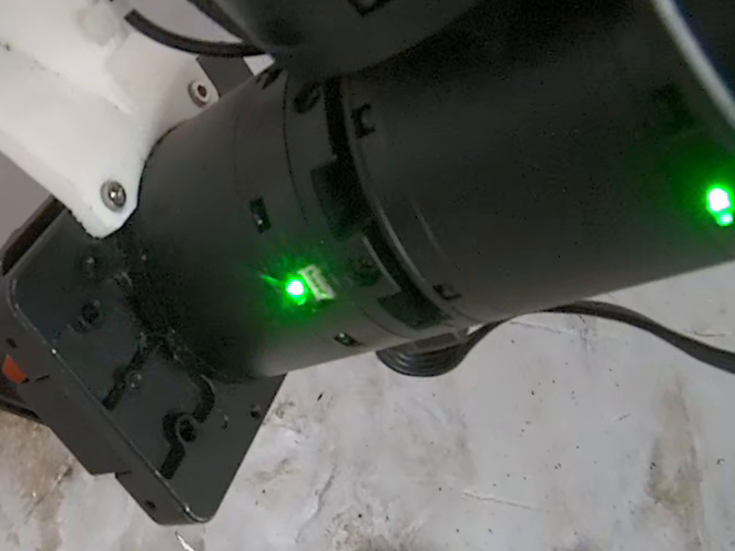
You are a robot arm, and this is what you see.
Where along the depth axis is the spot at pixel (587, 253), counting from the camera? 11.7 cm
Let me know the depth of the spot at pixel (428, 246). 12.2 cm
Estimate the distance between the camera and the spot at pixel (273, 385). 17.8 cm
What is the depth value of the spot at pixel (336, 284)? 13.1 cm
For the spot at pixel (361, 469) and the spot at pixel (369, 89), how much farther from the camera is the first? 16.6 cm
